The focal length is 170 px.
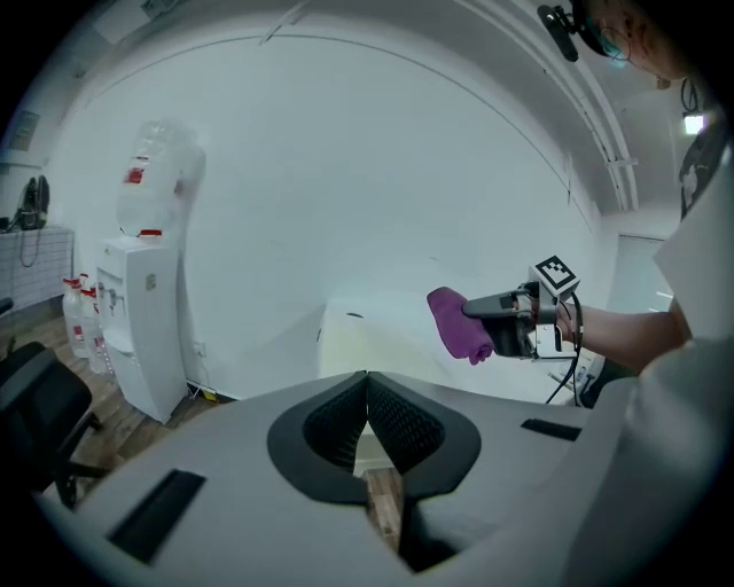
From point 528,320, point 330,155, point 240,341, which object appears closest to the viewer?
point 528,320

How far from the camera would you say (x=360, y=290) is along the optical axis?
0.749 metres

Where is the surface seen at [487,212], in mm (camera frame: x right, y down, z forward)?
(644, -410, 773)

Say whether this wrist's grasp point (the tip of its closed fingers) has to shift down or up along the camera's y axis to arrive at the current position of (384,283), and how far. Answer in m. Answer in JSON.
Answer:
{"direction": "up", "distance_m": 0.078}

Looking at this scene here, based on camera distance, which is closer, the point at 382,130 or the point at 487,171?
the point at 382,130

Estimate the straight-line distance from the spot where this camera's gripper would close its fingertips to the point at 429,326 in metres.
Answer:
0.792

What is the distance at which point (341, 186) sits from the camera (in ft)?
2.112

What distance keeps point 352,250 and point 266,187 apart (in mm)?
450

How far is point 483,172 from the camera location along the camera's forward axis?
2.372 ft

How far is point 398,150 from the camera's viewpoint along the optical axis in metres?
0.643

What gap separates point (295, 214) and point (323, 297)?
0.363 meters

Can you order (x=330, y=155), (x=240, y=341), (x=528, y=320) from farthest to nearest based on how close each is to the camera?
(x=240, y=341) → (x=330, y=155) → (x=528, y=320)

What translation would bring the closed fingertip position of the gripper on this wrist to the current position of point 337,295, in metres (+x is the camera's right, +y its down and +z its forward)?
(-0.136, -0.028, 0.627)

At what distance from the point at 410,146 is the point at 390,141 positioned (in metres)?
0.093

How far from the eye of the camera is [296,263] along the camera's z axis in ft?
2.228

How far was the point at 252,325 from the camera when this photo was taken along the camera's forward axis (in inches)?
27.42

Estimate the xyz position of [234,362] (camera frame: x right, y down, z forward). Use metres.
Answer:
(-0.675, 0.375, 0.715)

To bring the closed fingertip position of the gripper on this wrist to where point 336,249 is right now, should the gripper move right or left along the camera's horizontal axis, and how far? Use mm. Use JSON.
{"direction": "left", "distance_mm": 135}

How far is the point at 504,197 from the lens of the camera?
2.538 ft

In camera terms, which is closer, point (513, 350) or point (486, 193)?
point (513, 350)

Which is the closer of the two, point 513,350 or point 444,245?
point 513,350

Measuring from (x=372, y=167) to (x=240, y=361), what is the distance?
3.609 feet

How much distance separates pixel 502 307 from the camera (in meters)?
0.221

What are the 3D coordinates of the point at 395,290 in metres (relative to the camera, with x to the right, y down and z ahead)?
(0.125, 0.006, 0.776)

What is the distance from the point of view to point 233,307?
26.16 inches

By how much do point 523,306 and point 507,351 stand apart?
3.26 inches

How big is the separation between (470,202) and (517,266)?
1.750ft
